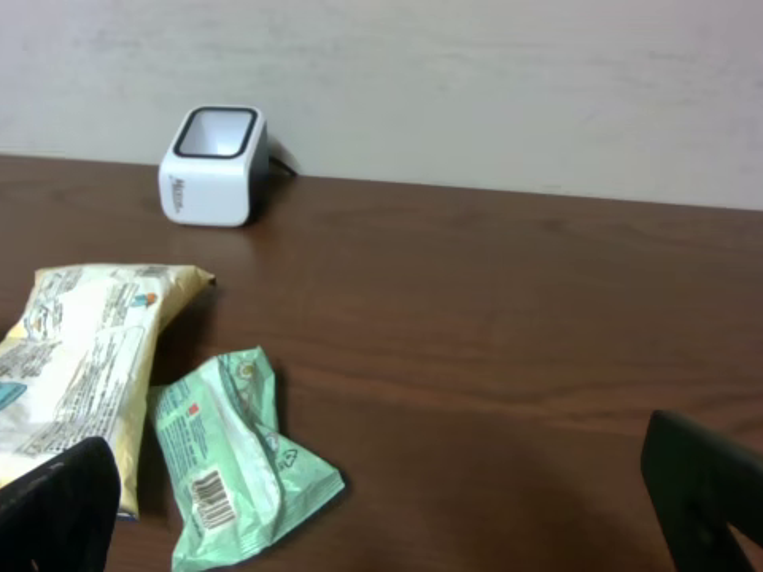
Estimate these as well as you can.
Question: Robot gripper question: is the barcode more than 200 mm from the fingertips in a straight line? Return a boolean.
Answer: false

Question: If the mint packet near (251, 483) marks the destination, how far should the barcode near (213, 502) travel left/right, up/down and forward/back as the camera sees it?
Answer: right by 16 mm, up by 6 mm, forward by 5 mm

